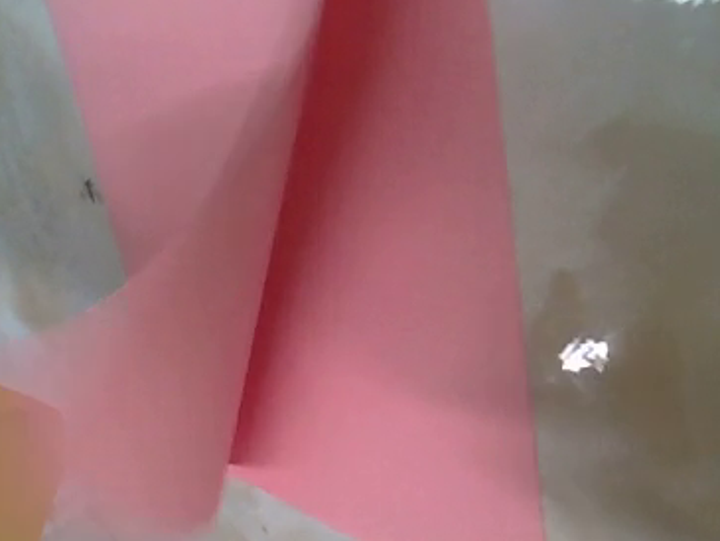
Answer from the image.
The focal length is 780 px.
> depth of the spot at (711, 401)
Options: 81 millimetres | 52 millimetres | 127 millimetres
81 millimetres
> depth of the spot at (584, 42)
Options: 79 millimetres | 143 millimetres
79 millimetres
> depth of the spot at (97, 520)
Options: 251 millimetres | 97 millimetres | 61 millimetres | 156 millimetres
251 millimetres
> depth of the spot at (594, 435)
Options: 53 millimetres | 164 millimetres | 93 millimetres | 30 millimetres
93 millimetres
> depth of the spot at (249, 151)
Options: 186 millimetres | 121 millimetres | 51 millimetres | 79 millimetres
121 millimetres
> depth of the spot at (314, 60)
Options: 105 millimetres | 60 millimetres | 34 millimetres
105 millimetres
